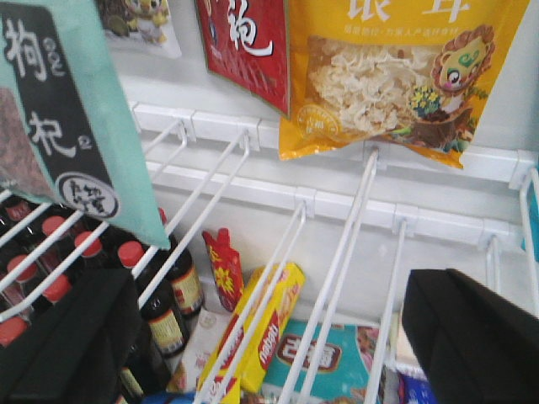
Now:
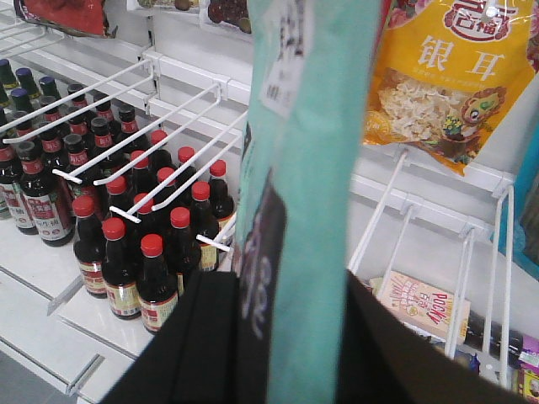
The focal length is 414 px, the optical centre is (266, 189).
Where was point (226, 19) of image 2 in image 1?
hidden
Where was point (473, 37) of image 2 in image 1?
out of view
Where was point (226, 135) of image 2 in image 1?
[155, 175]
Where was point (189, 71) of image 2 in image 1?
hidden
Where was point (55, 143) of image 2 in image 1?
out of view
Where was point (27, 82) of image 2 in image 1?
out of view
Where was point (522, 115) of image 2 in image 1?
[526, 65]
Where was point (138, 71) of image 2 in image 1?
hidden
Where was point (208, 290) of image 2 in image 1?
on the gripper
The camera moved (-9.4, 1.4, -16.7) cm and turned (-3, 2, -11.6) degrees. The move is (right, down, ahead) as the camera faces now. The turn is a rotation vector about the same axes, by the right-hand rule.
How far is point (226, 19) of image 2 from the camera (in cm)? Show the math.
In image 1: hidden, so can't triangulate
Depth ≈ 57.4 cm
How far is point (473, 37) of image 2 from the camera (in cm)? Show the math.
In image 1: out of view, so can't triangulate
Depth ≈ 43.7 cm
